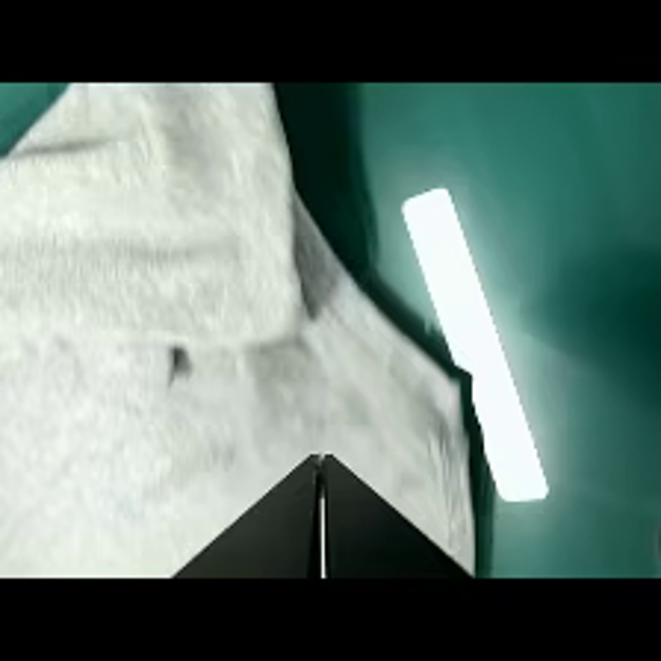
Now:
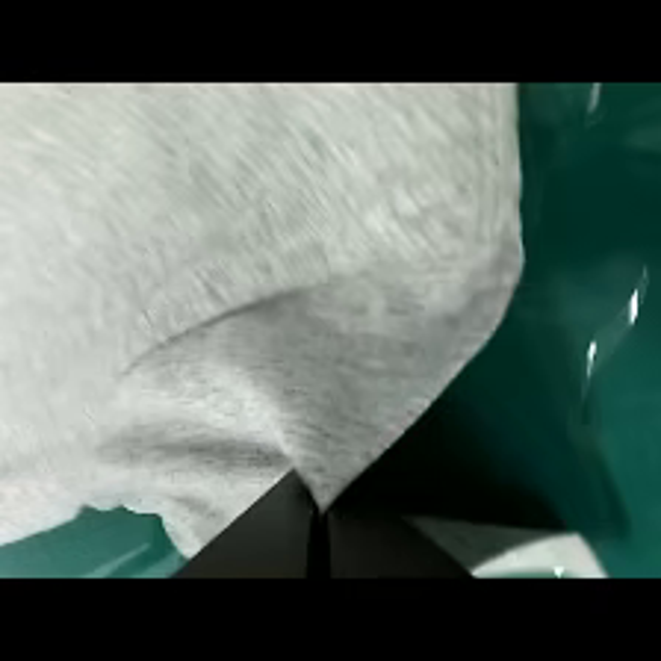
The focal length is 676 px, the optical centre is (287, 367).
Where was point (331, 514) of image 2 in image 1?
on the gripper
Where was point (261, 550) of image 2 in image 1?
on the gripper
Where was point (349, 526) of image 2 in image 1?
on the gripper
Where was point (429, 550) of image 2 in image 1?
on the gripper
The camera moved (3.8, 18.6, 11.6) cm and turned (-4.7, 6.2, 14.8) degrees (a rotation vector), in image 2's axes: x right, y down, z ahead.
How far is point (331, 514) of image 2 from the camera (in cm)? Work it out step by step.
In image 1: it moves with the camera, so can't triangulate
Depth by eye ≈ 15.6 cm
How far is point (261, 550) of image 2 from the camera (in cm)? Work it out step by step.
In image 1: it moves with the camera, so can't triangulate
Depth by eye ≈ 13.5 cm
